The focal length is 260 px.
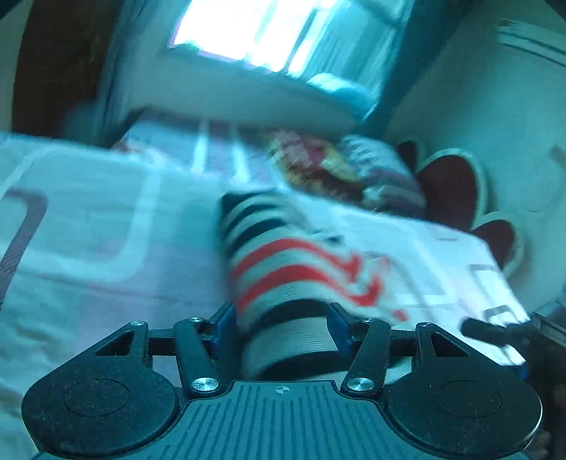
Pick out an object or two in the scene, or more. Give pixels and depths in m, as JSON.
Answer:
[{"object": "colourful pillow", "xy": [318, 166], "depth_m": 1.297}, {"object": "bed sheet", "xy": [88, 219], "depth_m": 0.233}]

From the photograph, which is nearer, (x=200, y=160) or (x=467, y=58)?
(x=200, y=160)

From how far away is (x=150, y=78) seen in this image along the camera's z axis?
1.26 meters

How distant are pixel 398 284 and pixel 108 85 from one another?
1725mm

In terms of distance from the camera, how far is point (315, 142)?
155.1cm

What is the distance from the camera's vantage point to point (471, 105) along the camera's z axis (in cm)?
140.6

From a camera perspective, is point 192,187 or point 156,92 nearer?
point 192,187

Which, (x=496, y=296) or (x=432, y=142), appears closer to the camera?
(x=496, y=296)

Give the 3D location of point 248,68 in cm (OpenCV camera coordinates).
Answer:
(-24.0, -116.6, 145.2)

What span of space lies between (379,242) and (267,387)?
456 mm

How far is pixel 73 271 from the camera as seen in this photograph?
18.7 centimetres

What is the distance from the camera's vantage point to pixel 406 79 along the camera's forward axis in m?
1.62

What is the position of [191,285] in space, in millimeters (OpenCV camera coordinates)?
(-93, 40, 249)

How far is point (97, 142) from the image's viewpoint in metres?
1.28

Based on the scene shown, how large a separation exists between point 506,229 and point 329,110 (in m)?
1.50

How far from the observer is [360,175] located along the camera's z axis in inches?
60.04

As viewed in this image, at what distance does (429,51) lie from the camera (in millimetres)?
1442

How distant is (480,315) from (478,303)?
4.6 centimetres
